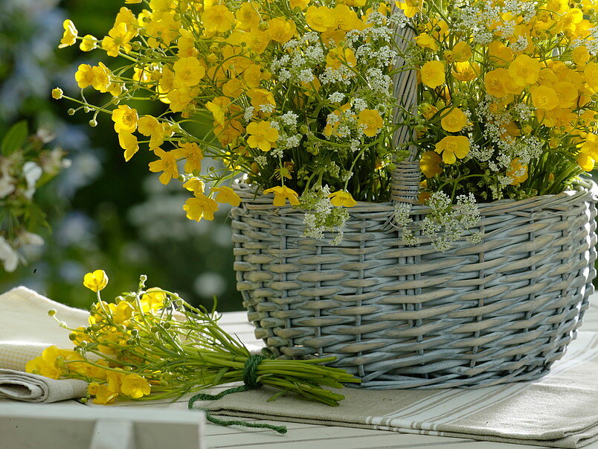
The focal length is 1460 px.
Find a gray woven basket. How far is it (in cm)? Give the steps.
Pixel: (422, 291)
Opposite edges: (239, 288), (590, 291)
Size in the image = √((590 − 239)² + (291 − 288)²) = 351 px
Real size ≈ 28.9 cm
Distance = focal length × real size / size in the image = 1460 × 28.9 / 351 = 120.2 cm
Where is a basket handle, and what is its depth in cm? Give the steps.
Pixel: (405, 106)
Opposite edges: (402, 12), (407, 202)
Size in the image = √((407 − 402)² + (202 − 12)²) = 190 px
Real size ≈ 15.3 cm
Distance = focal length × real size / size in the image = 1460 × 15.3 / 190 = 117.6 cm
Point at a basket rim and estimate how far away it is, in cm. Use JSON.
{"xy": [367, 208], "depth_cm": 117.2}
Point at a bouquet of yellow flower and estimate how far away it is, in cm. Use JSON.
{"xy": [471, 59], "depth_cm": 119.8}
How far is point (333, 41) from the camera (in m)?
1.173
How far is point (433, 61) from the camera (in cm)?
115.3
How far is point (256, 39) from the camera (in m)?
1.149
